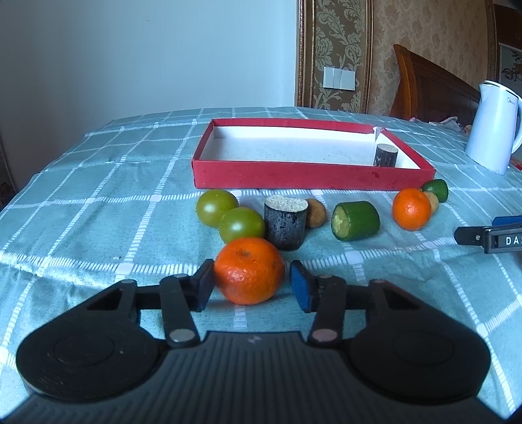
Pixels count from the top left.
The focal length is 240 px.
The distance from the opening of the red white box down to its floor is 1.3 in.
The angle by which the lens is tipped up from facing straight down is 55°.
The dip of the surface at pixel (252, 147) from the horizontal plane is 1°.
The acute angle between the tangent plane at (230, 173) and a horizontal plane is 84°.
